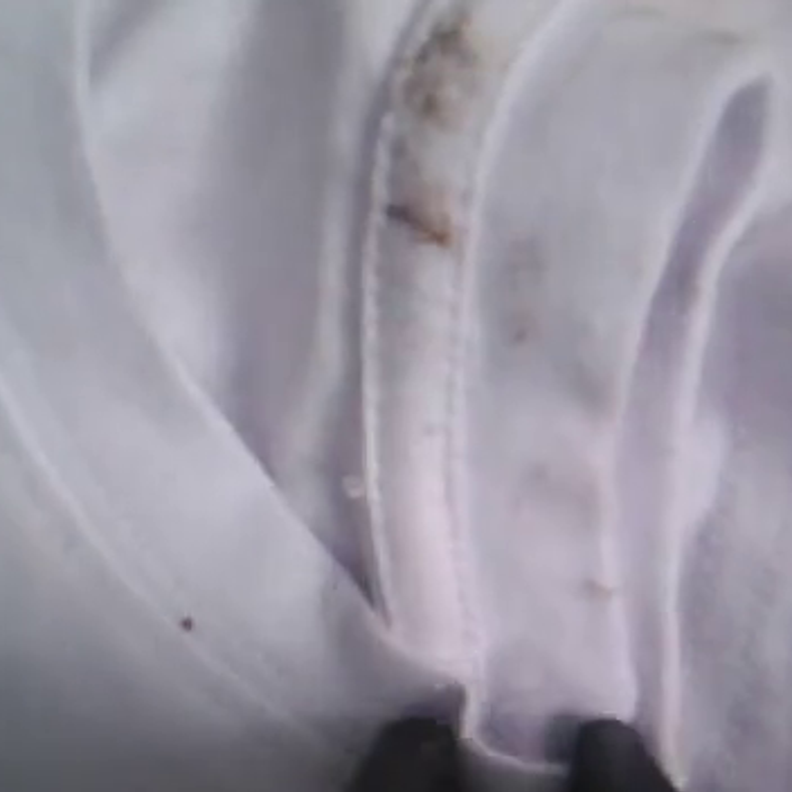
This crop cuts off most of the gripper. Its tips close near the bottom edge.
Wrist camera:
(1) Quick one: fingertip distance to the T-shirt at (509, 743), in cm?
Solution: 1.6 cm.
